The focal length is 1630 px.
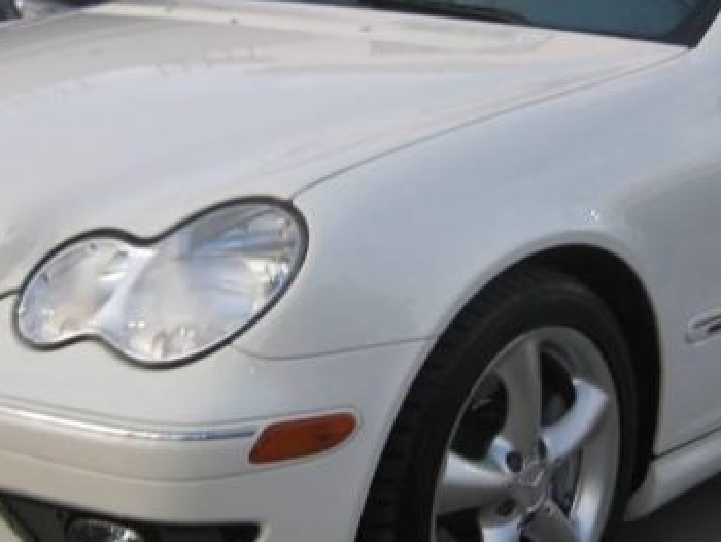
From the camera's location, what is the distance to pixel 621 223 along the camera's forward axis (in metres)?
2.87

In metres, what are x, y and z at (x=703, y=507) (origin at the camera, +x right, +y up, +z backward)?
(0.79, -0.55, -3.80)

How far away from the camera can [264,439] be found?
7.82ft

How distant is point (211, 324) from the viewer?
241 centimetres

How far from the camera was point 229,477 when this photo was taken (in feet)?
7.79

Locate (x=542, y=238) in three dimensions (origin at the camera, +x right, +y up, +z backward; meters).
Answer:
(0.30, 0.06, -2.71)

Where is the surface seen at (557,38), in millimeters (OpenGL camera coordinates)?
(405, 479, -3331)

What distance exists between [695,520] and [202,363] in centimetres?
172

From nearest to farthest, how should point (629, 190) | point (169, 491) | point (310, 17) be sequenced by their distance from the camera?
1. point (169, 491)
2. point (629, 190)
3. point (310, 17)

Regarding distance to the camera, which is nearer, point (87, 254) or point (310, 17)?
point (87, 254)

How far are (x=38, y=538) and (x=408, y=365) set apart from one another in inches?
24.6

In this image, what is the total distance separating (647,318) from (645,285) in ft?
0.28

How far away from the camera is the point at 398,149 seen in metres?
2.63

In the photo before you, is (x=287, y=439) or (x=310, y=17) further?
(x=310, y=17)

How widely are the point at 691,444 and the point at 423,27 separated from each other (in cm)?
103

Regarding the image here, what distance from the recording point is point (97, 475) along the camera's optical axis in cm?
237

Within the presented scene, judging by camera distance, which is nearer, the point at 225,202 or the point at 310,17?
the point at 225,202

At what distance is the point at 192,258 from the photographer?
2461 millimetres

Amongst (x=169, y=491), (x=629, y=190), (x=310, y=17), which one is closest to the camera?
(x=169, y=491)

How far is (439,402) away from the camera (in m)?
2.58

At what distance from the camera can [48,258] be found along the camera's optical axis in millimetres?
2520

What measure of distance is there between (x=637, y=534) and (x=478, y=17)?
1182 millimetres

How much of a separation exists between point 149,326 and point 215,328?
0.10 meters
